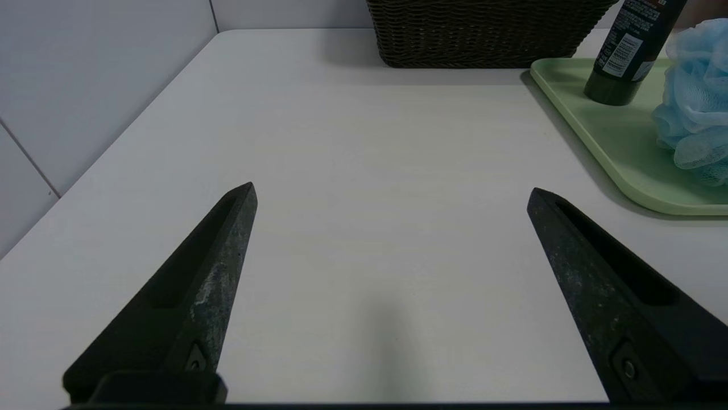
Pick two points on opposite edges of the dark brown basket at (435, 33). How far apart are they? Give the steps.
True size ≈ 23.8 cm
Opposite edges: (376, 34), (587, 34)
Size in the image = 587 - 376 = 211 px
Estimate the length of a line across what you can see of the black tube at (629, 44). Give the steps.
True size ≈ 4.9 cm
Opposite edges: (608, 33), (656, 58)
Size in the image = sqrt((656 - 608)^2 + (58 - 33)^2) = 54 px
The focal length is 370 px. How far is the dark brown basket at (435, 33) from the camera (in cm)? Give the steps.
Depth = focal length * true size / size in the image = 370 * 23.8 / 211 = 41.7 cm
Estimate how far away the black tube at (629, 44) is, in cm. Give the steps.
Depth = focal length * true size / size in the image = 370 * 4.9 / 54 = 33.6 cm
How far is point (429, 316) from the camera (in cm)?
20.0
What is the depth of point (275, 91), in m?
0.413
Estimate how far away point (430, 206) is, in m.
0.266
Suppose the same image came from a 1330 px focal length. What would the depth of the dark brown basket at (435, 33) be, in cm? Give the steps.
Depth = focal length * true size / size in the image = 1330 * 23.8 / 211 = 150.0 cm
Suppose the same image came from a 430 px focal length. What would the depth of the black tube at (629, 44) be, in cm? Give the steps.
Depth = focal length * true size / size in the image = 430 * 4.9 / 54 = 39.0 cm
